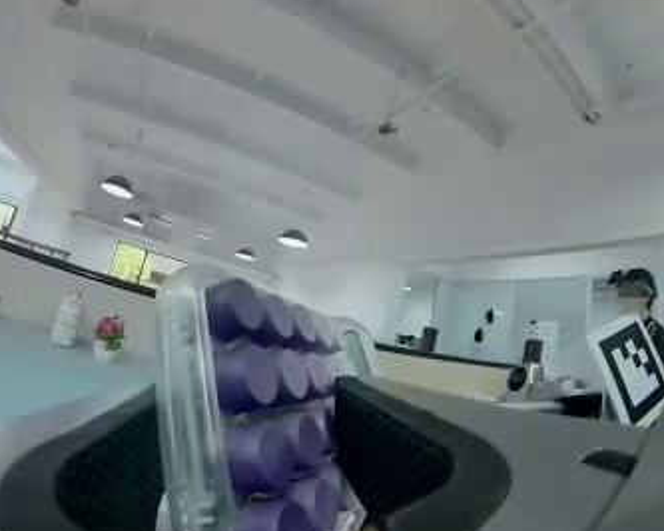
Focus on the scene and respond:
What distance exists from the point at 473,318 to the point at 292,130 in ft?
14.23

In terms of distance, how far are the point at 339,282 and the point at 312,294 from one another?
2.538ft

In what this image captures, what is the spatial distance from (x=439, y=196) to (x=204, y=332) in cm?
484.4

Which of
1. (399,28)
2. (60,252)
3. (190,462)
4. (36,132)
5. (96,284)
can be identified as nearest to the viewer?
(190,462)

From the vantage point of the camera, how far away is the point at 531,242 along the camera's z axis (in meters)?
3.40

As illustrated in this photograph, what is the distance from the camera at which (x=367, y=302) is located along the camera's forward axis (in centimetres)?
528.2

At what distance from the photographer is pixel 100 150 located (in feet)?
13.67

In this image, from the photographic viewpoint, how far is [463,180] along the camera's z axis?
13.922ft

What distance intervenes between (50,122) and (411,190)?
5775 mm

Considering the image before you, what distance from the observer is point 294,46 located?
266.8 cm

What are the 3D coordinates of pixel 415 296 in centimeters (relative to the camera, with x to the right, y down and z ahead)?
(158.1, 58.5, 581.4)

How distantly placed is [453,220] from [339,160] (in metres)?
1.90

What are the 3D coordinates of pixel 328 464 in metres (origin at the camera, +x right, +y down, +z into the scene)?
(0.001, 0.068, 0.096)

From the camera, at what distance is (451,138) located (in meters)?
3.75

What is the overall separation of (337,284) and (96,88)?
536.1cm

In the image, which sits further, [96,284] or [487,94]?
[487,94]

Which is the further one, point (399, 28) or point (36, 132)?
point (36, 132)

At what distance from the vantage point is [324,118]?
371.6cm

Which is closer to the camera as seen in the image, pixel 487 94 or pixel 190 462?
pixel 190 462

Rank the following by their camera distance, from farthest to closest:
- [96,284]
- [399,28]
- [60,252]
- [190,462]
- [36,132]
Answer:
[60,252] → [36,132] → [399,28] → [96,284] → [190,462]

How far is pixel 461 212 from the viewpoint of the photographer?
165.36 inches

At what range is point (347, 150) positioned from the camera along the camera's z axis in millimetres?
4323

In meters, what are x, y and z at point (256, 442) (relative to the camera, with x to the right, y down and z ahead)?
(-0.018, 0.048, 0.073)
